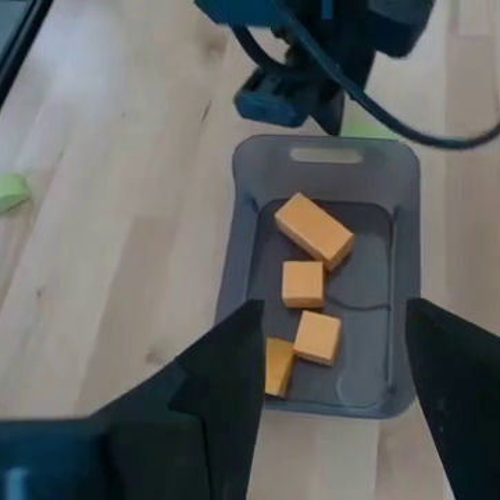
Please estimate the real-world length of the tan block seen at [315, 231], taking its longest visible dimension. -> 2.5 inches.
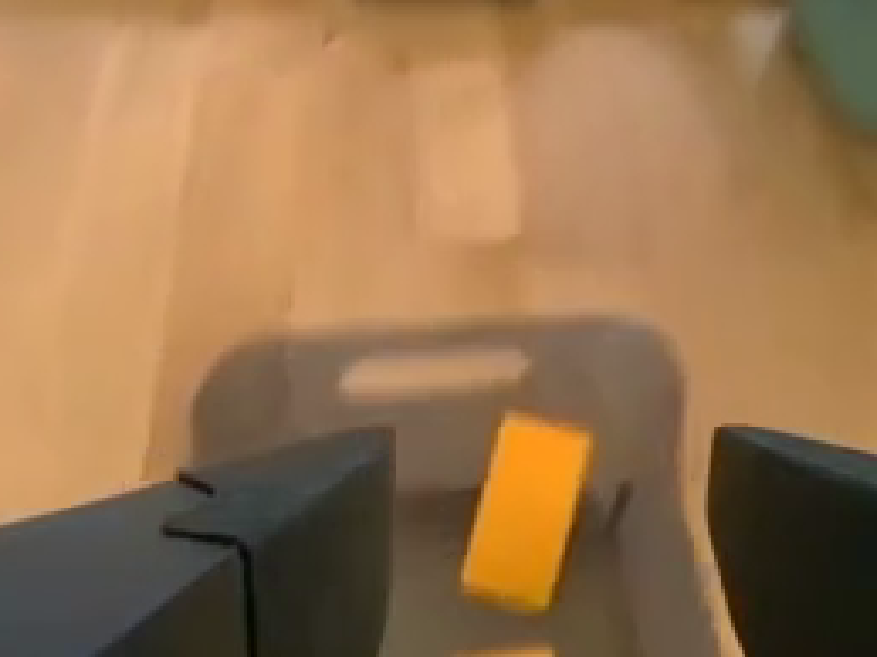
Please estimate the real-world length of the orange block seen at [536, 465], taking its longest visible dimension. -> 2.4 inches.
